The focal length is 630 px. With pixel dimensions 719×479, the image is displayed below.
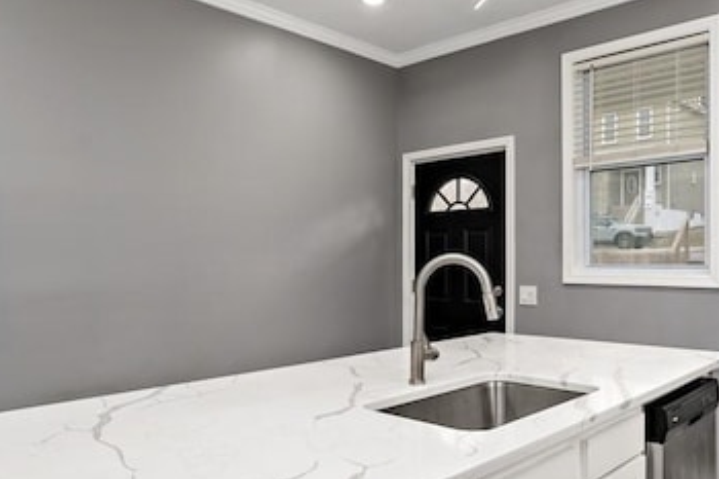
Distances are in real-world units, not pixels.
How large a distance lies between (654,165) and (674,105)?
1.11 feet

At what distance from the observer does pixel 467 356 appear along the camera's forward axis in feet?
7.87

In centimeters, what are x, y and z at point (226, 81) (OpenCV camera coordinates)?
(-80, -95, 386)

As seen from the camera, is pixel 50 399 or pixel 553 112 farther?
pixel 553 112

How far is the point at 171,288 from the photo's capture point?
353 centimetres

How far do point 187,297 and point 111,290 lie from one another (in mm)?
454

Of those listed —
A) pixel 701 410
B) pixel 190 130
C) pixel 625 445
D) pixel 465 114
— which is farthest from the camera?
pixel 465 114

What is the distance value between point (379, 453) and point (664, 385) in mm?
1098

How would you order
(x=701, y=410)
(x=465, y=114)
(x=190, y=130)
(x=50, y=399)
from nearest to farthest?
1. (x=701, y=410)
2. (x=50, y=399)
3. (x=190, y=130)
4. (x=465, y=114)

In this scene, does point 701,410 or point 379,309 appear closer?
point 701,410

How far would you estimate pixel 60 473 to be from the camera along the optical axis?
3.67 feet

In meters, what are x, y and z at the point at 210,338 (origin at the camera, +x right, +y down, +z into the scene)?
(-0.88, 0.59, 3.70)

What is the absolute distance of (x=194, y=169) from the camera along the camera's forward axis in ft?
12.1

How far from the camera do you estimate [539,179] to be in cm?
412

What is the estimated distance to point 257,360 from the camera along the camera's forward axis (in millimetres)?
3940

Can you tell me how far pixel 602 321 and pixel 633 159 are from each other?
0.97m

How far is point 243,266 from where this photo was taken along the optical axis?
3902 mm

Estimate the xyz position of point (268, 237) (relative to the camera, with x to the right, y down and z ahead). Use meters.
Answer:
(-0.59, -0.01, 4.06)

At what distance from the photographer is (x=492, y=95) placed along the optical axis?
439 cm

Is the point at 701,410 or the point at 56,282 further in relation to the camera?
the point at 56,282

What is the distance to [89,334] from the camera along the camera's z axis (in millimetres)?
3176

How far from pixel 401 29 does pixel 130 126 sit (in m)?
2.00

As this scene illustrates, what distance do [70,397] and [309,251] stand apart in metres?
1.78
